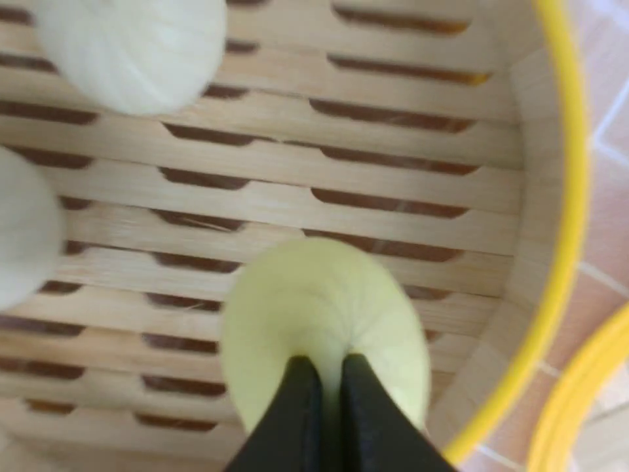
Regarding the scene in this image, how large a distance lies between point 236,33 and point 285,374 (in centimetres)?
14.5

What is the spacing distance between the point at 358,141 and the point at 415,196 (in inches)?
1.12

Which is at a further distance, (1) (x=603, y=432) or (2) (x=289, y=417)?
(1) (x=603, y=432)

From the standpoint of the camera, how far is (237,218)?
8.51 inches

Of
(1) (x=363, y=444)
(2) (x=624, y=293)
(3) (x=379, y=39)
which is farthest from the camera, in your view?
(2) (x=624, y=293)

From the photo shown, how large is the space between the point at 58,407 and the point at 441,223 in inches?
6.34

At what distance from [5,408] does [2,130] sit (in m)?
0.11

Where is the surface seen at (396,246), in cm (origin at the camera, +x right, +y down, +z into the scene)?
(2.9, 0.4, 21.4)

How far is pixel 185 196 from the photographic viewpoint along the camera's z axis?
216 mm

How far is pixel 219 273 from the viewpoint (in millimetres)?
217

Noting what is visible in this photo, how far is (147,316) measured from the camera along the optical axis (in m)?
0.22

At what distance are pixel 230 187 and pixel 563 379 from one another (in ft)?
0.49

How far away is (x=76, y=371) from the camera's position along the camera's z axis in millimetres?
226

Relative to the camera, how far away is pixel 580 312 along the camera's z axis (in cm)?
24.2

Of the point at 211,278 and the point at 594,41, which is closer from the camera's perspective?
the point at 211,278

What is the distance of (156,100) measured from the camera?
212 millimetres

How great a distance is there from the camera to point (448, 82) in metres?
0.21

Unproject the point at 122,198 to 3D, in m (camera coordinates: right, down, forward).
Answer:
(-0.070, -0.014, 0.216)

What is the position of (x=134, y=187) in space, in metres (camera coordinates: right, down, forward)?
(-0.066, -0.018, 0.216)

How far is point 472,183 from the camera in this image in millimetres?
212

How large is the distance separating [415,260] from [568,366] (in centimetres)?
7.9

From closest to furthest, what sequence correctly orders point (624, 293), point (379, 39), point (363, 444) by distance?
point (363, 444) → point (379, 39) → point (624, 293)

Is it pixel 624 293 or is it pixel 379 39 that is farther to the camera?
pixel 624 293
